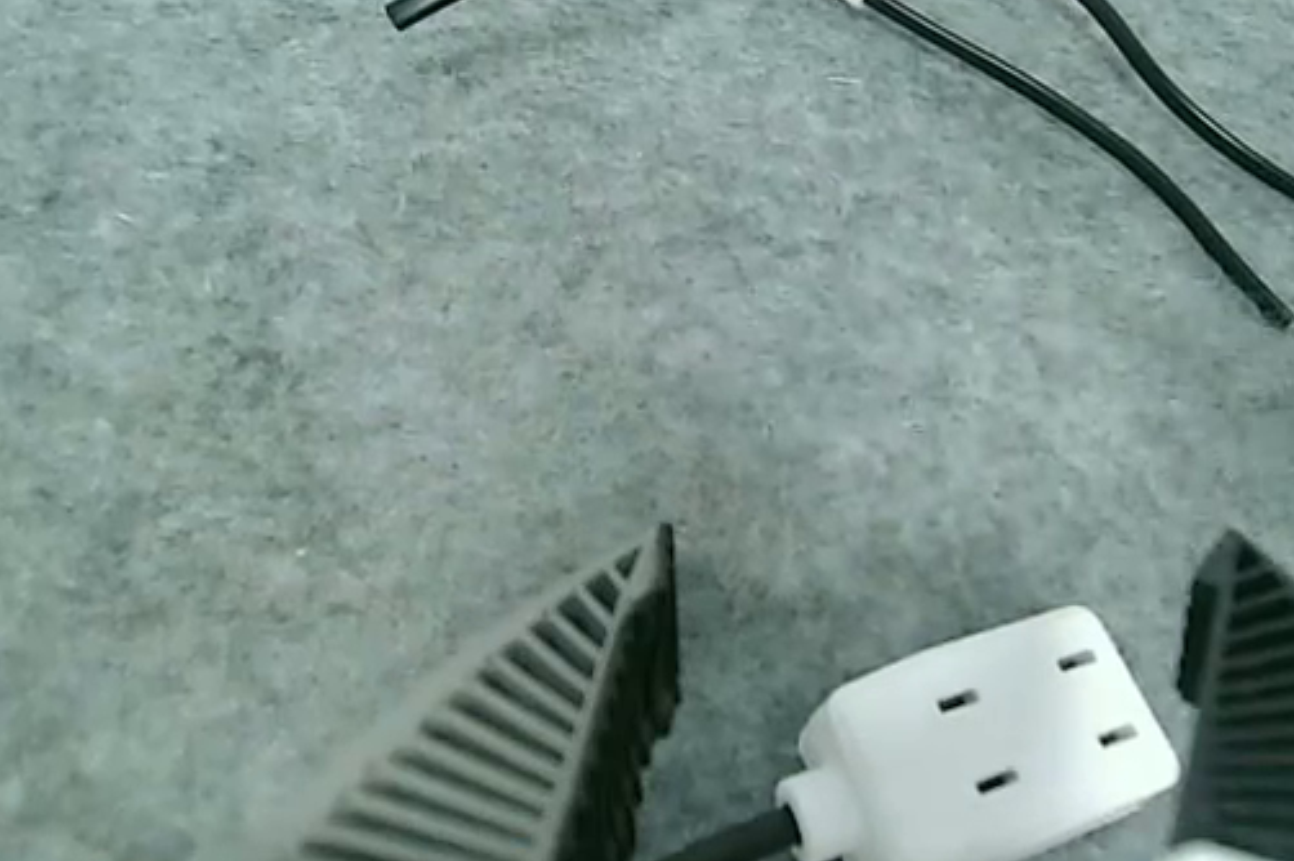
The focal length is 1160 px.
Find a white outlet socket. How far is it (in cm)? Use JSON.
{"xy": [993, 754], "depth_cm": 16.6}
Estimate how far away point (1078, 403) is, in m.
0.24
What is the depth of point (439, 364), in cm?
20.5
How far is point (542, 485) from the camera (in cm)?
19.5
